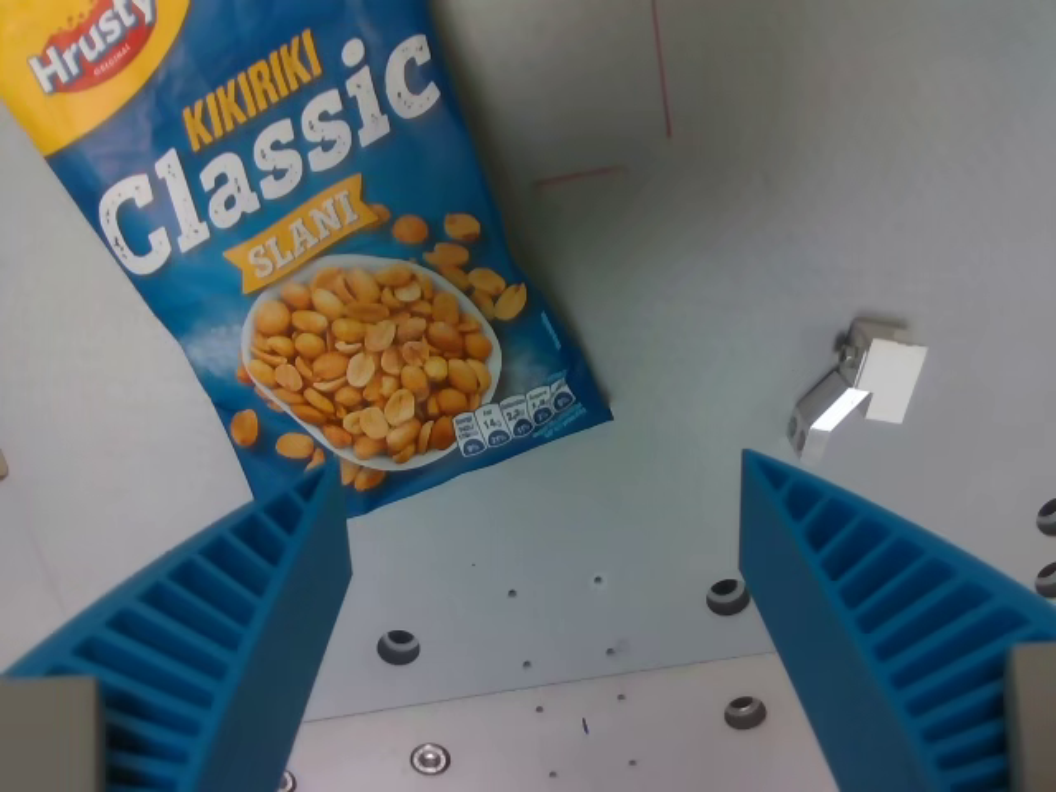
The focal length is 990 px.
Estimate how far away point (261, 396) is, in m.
0.303
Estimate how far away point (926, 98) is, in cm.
27.6
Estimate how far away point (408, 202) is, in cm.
26.8
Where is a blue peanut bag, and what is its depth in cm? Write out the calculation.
Location: (314, 248)
Edges: (136, 286), (469, 137)
Apparent size = √((469 - 136)² + (286 - 137)²) = 365 px
Actual size ≈ 10.4 cm
Depth = focal length × actual size / apparent size = 990 × 10.4 / 365 = 28.2 cm
